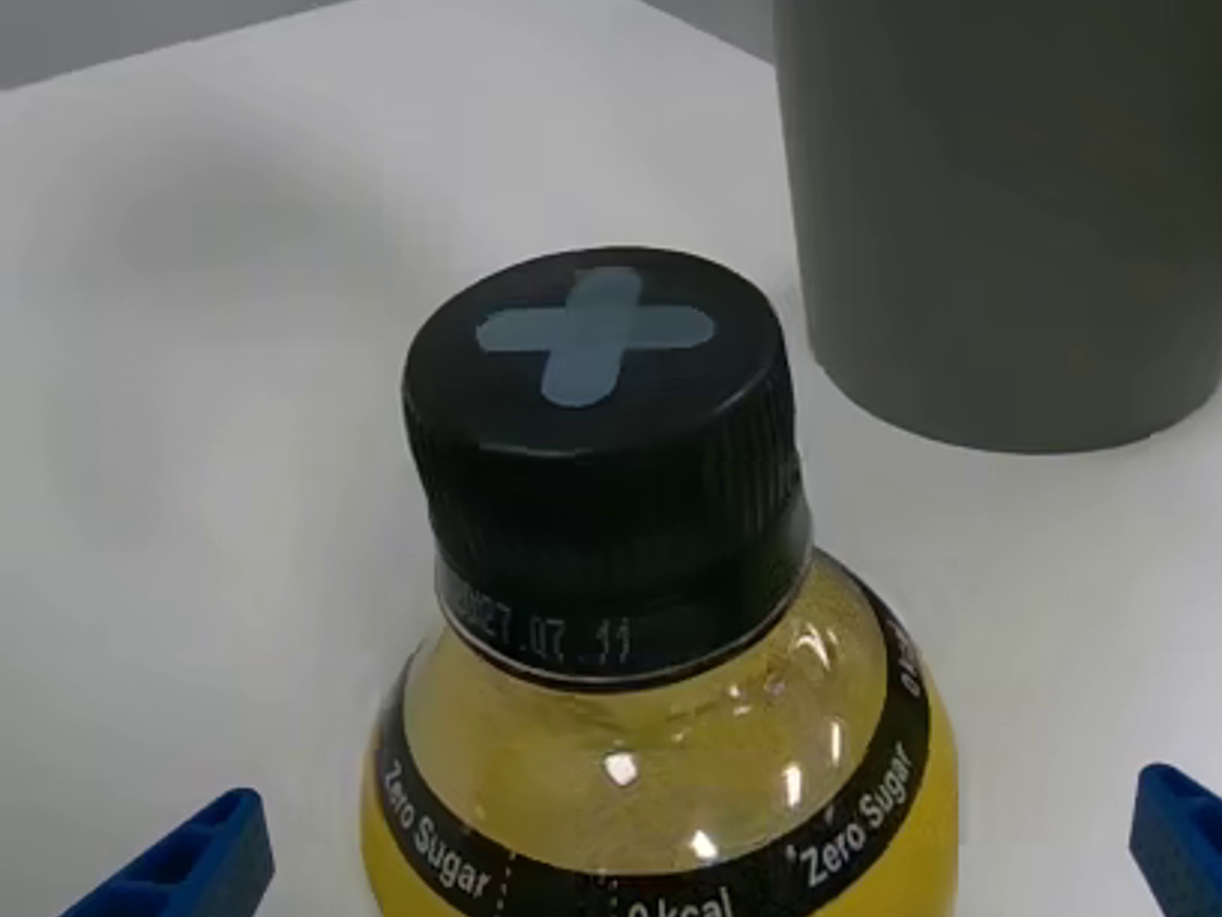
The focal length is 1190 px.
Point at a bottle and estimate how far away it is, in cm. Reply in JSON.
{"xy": [642, 822], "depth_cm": 9.8}
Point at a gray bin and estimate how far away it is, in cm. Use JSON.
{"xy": [1049, 13], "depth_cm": 28.8}
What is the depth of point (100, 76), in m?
0.718
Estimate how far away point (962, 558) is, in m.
0.360
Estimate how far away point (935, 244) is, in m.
0.350
